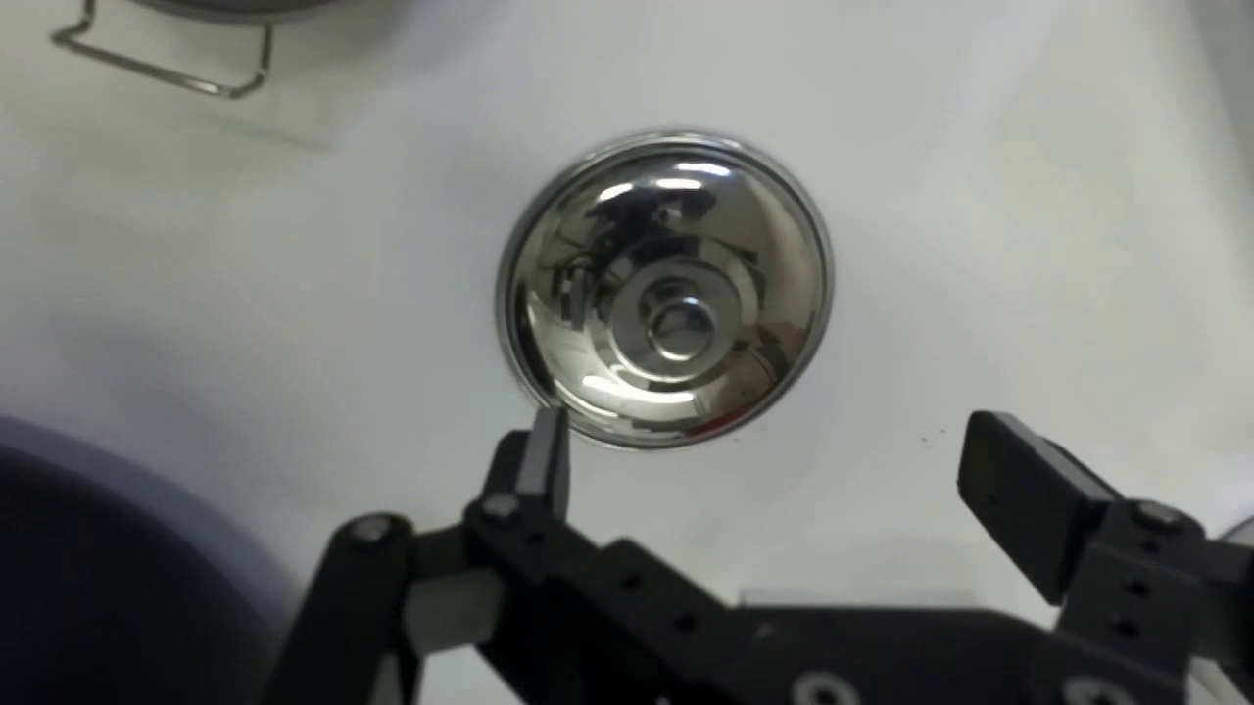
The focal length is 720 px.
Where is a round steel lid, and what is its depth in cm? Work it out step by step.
Location: (663, 287)
Opposite edges: (555, 180), (774, 399)
Size in pixels = √((774 - 555)² + (399 - 180)²) = 310 px
True size ≈ 9.3 cm
Distance = focal length × true size / size in pixels = 720 × 9.3 / 310 = 21.6 cm
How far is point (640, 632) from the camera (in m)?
0.08
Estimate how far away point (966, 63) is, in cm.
18.6
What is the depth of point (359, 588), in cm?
9.6
